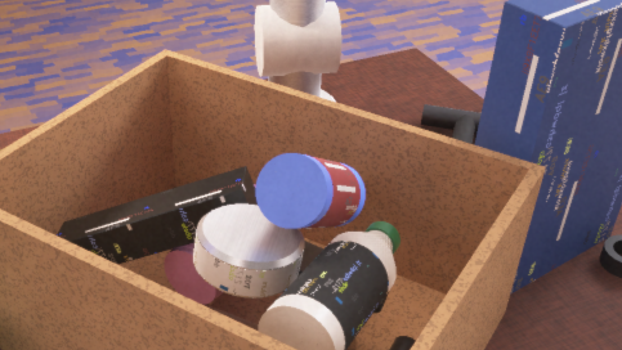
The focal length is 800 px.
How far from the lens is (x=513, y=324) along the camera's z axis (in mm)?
769

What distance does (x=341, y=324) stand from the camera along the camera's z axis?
537 mm

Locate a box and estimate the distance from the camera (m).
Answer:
(584, 94), 0.693 m

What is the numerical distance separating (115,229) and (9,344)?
143 mm

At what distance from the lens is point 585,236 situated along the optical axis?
84.5 centimetres

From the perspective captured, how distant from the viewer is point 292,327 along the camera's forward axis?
53.5 centimetres

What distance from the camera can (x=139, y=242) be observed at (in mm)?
695

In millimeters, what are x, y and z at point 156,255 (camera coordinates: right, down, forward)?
(-161, 84, 819)

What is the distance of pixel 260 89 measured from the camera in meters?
0.785

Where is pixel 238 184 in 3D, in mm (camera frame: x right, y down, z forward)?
(-62, 8, 683)

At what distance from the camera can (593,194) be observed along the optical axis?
80.6cm

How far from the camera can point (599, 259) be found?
855 millimetres

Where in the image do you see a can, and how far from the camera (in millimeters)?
(246, 252), 591 millimeters
